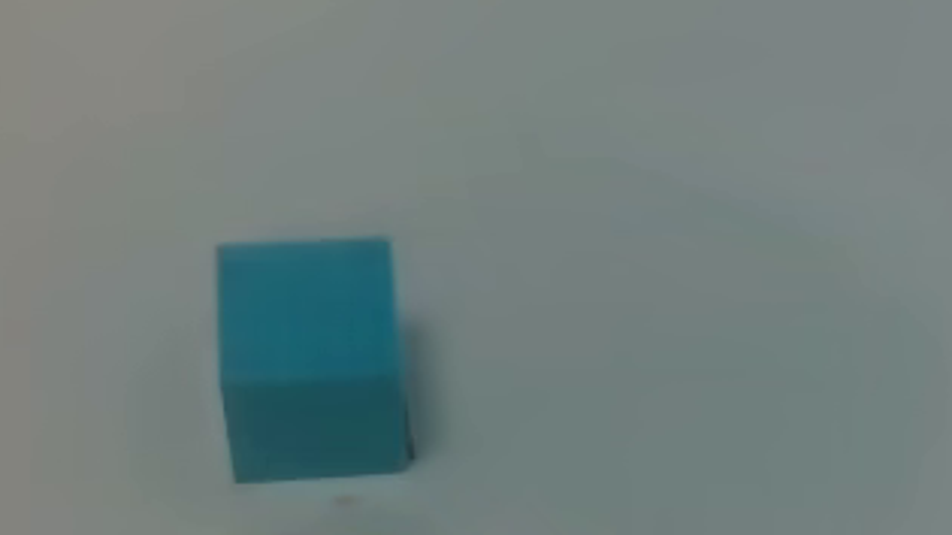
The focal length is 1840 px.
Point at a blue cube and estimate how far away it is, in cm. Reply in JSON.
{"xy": [312, 343], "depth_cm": 41.4}
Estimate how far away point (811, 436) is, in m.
0.462
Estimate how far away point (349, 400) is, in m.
0.417
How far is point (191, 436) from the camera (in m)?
0.446
